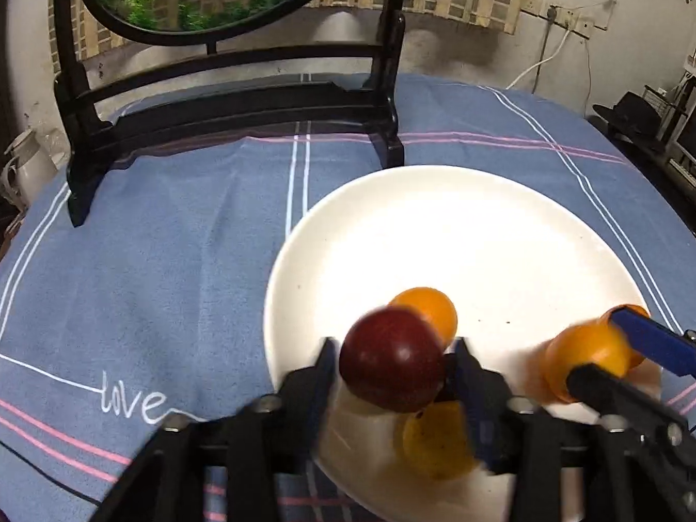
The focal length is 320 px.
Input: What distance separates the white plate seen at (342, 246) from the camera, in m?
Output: 0.195
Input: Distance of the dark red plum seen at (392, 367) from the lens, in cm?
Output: 10.3
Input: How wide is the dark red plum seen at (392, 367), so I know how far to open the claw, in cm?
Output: 4.0
